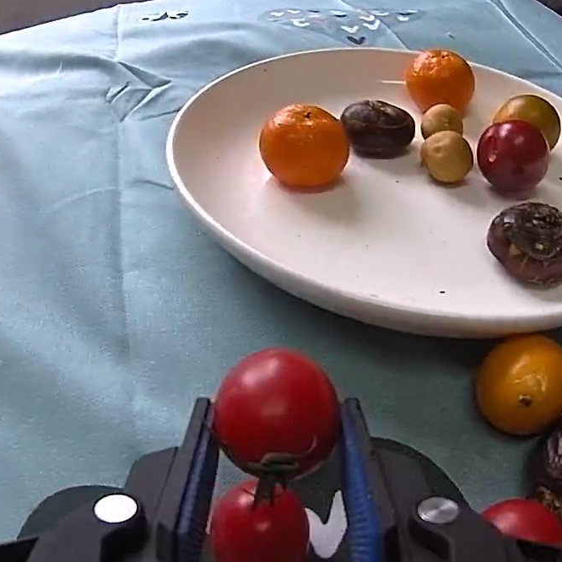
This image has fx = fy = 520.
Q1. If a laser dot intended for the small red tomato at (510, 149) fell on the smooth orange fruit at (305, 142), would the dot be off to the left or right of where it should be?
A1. Left

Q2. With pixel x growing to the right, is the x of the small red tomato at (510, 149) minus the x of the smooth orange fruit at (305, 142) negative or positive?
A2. Positive

